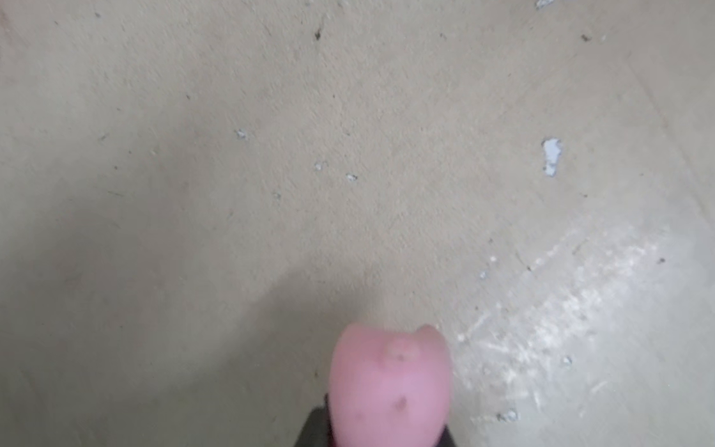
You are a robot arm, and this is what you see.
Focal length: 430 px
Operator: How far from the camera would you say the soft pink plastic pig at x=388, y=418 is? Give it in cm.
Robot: In camera coordinates, the soft pink plastic pig at x=388, y=418 has a depth of 7.7 centimetres.
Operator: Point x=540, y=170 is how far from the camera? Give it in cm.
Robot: The picture puts point x=540, y=170 at a depth of 13.1 centimetres.
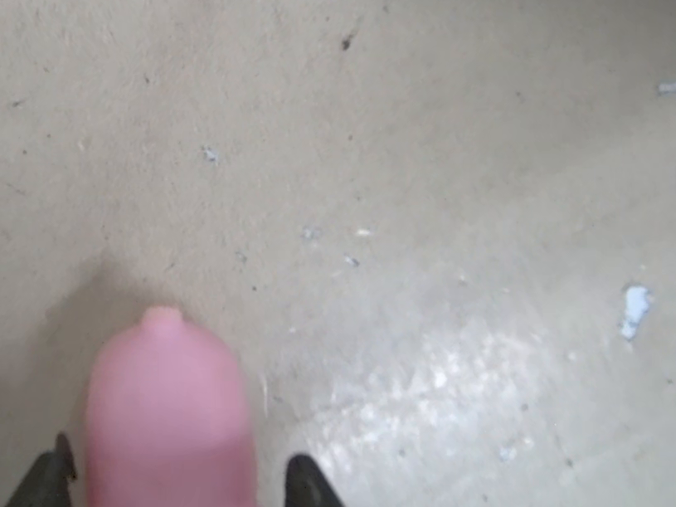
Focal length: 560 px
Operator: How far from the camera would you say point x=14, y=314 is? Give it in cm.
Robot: In camera coordinates, point x=14, y=314 has a depth of 10.4 centimetres.
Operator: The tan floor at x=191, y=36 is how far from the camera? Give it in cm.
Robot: The picture puts the tan floor at x=191, y=36 at a depth of 11.4 centimetres.
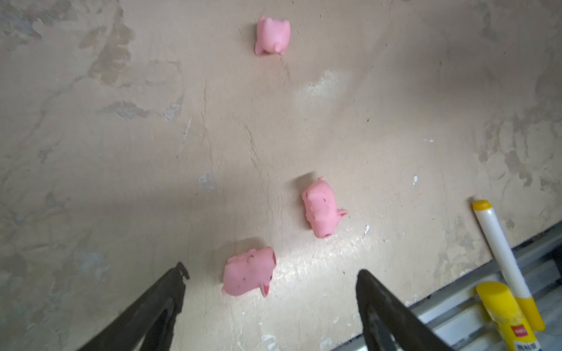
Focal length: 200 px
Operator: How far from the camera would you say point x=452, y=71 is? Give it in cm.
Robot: In camera coordinates, point x=452, y=71 has a depth of 25.3 centimetres.
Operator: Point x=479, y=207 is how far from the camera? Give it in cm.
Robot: The picture puts point x=479, y=207 at a depth of 22.1 centimetres.
